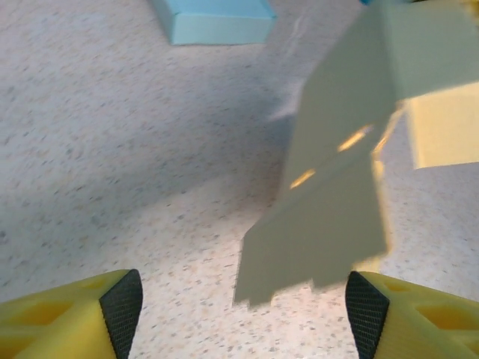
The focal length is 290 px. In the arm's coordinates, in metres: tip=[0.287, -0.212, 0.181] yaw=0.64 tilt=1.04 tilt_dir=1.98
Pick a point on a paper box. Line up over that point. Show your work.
Paper box: pixel (190, 22)
Spot straight below the gripper: (166, 322)
Error right in the picture ≈ -0.021 m (measured parallel to the ground, though from here the point appears right of the landing spot)
Error up in the picture ≈ 0.326 m
Picture right, in the arm's axes = (cos(yaw), sin(yaw)) = (cos(0.64), sin(0.64)) = (0.802, 0.597)
Picture up, in the arm's axes = (-sin(yaw), cos(yaw)) = (-0.597, 0.802)
Move = error right × picture right + error up × picture up = -0.021 × (0.802, 0.597) + 0.326 × (-0.597, 0.802) = (-0.211, 0.249) m
Target = tip + move = (0.287, -0.212) + (-0.211, 0.249) = (0.076, 0.037) m
Length of the move = √((-0.211)² + 0.249²) = 0.326 m
Lined up before the move (within 0.02 m)? 0.326 ≥ 0.02, so no
